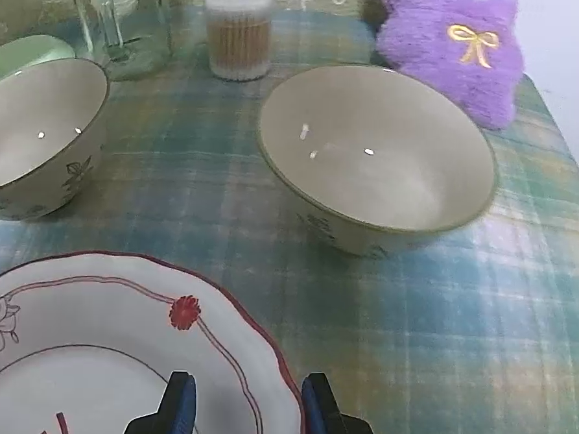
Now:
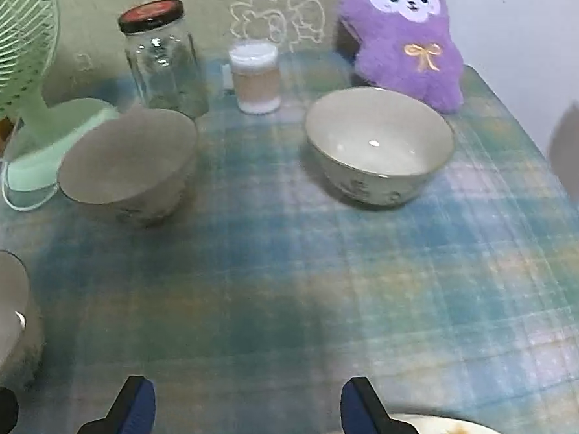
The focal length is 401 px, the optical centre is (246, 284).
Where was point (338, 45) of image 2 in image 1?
[364, 11]
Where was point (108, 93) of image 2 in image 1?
[73, 30]
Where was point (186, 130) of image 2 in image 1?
[97, 95]
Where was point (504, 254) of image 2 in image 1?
[519, 362]
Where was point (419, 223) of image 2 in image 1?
[409, 289]
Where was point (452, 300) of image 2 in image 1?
[422, 427]
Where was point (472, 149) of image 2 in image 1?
[514, 188]
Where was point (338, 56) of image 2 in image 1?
[362, 25]
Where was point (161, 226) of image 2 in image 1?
[55, 221]
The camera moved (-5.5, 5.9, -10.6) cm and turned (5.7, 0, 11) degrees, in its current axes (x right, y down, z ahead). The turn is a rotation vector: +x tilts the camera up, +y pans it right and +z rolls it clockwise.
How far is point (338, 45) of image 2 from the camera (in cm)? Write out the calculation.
In image 1: (364, 11)
Lens distortion: too large to triangulate
Estimated depth ≈ 48.0 cm
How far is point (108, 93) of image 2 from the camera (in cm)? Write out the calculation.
In image 1: (73, 30)
Lens distortion: too large to triangulate
Estimated depth ≈ 49.8 cm
